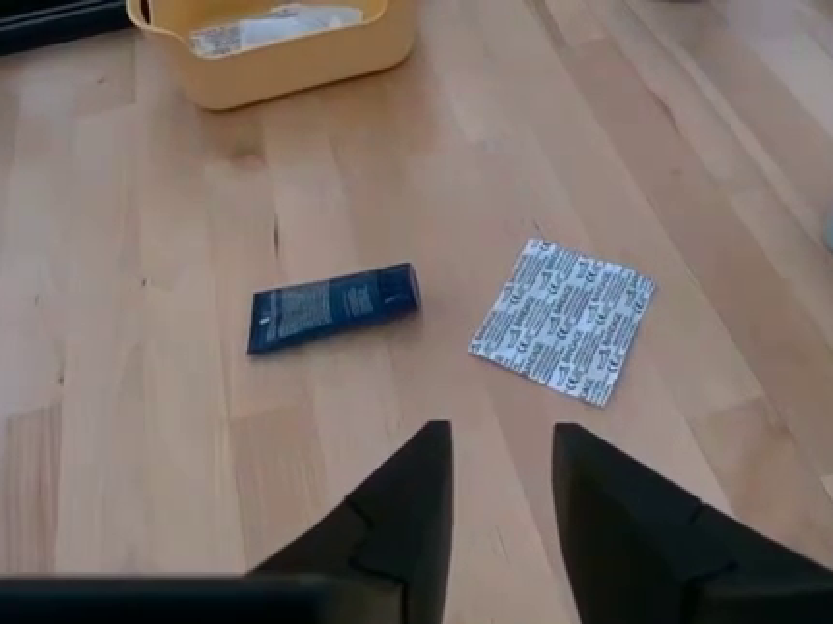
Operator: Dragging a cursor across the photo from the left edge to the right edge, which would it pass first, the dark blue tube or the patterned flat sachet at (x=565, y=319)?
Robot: the dark blue tube
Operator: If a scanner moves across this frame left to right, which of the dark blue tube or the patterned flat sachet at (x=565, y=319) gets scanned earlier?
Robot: the dark blue tube
